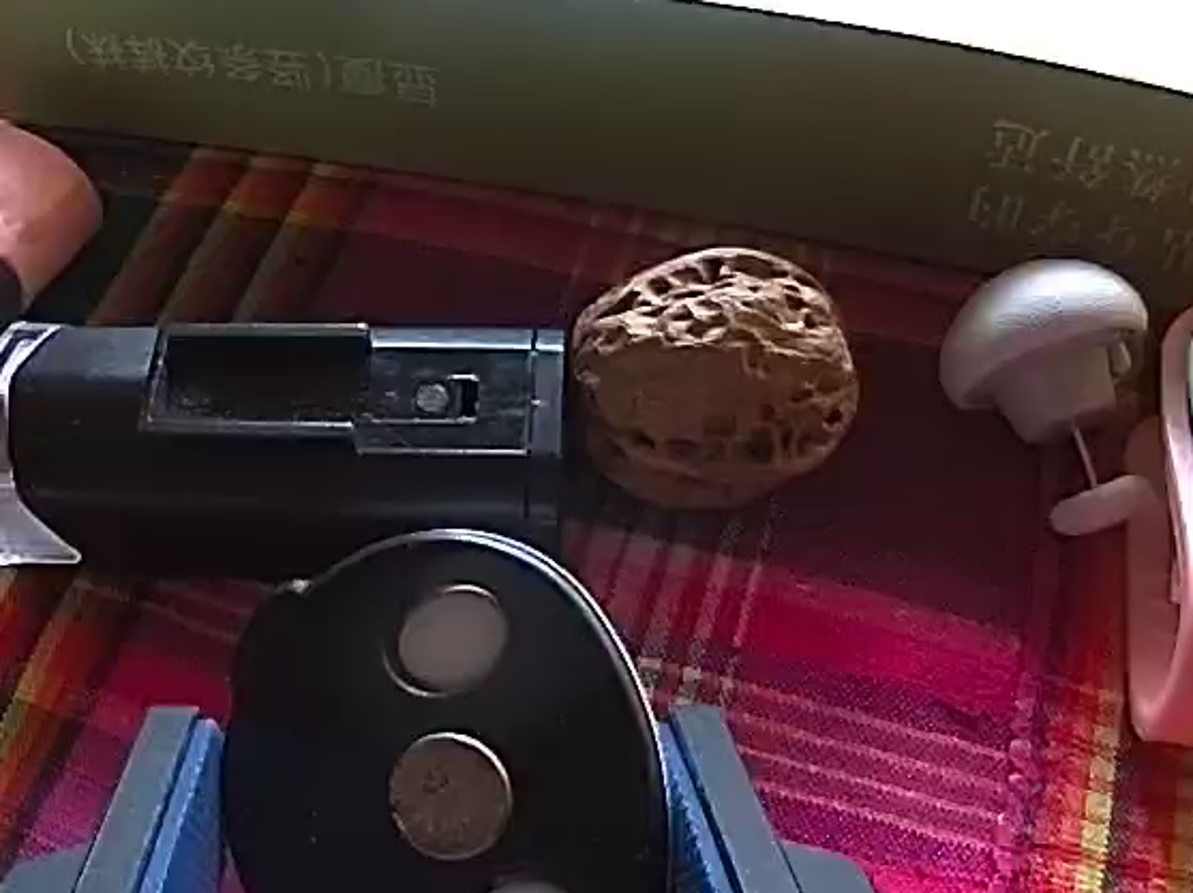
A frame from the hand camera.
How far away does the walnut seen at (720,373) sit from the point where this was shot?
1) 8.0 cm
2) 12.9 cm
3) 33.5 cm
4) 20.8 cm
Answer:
2) 12.9 cm
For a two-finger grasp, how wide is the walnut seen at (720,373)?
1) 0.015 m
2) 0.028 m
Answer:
2) 0.028 m
